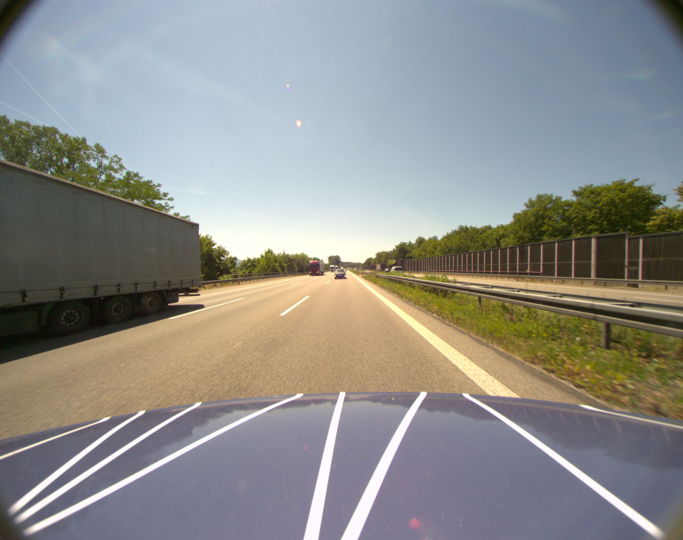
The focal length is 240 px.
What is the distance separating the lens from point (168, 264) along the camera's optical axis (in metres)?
9.84

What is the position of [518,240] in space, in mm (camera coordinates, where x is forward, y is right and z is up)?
(32790, 24023, 4361)

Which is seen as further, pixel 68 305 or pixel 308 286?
pixel 308 286

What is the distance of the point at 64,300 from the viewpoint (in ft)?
20.2

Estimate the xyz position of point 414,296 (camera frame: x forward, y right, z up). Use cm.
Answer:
(1149, 345, -113)

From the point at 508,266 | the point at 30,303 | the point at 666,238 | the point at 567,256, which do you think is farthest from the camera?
the point at 508,266

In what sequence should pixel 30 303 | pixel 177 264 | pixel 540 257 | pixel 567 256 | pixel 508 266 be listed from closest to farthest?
1. pixel 30 303
2. pixel 177 264
3. pixel 567 256
4. pixel 540 257
5. pixel 508 266

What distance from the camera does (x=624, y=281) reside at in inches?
765

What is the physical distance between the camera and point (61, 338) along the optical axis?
21.2 feet

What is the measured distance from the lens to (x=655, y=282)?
1736 cm

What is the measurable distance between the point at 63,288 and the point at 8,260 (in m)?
1.15

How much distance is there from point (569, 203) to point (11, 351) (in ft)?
150

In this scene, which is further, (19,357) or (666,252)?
(666,252)

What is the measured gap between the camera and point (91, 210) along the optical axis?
6917 millimetres

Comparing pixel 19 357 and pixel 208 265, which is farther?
pixel 208 265

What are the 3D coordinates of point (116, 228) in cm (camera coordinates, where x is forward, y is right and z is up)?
(768, -725, 140)

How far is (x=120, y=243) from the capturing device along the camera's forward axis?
25.4 feet

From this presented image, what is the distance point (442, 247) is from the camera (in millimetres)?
64123

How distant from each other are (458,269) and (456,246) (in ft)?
32.8

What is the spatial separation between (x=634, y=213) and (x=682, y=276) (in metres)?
12.3

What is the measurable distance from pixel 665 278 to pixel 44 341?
35.0 metres

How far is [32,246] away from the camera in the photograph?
18.3 feet

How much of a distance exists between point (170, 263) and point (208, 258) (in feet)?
76.1
